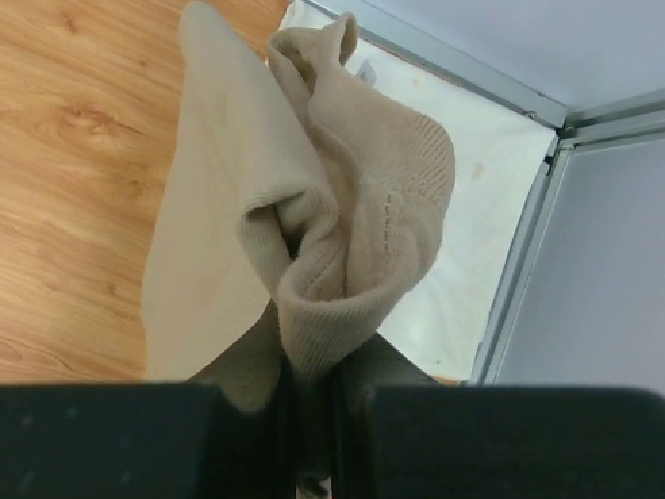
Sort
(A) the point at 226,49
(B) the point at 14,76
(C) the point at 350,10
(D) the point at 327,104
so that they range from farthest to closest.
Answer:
1. (C) the point at 350,10
2. (B) the point at 14,76
3. (A) the point at 226,49
4. (D) the point at 327,104

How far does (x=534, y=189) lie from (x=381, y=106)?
414mm

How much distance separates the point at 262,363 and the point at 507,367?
0.468 metres

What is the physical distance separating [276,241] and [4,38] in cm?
35.5

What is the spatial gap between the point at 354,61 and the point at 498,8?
115 millimetres

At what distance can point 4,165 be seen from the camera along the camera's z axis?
0.359m

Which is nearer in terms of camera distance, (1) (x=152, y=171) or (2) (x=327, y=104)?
(2) (x=327, y=104)

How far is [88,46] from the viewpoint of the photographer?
370 millimetres

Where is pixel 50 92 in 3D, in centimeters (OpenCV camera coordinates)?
(-20.4, -11.3, 36.5)

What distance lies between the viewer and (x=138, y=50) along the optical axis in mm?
380

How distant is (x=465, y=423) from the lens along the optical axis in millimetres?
34

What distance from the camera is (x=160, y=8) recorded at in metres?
0.383

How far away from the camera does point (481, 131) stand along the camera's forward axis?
0.444 m

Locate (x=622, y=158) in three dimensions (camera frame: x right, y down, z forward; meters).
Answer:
(0.257, -0.080, 0.464)

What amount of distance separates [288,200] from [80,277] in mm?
317

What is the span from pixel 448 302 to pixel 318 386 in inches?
14.58

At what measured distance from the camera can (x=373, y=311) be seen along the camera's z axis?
93mm

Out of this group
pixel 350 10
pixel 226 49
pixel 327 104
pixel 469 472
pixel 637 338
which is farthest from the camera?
pixel 350 10

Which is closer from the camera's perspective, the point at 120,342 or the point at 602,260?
the point at 120,342

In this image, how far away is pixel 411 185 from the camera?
0.117 meters

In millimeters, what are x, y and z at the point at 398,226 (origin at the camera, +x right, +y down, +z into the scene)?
(14, -5, 111)

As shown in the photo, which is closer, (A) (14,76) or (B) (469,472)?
(B) (469,472)

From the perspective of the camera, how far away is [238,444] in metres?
0.045
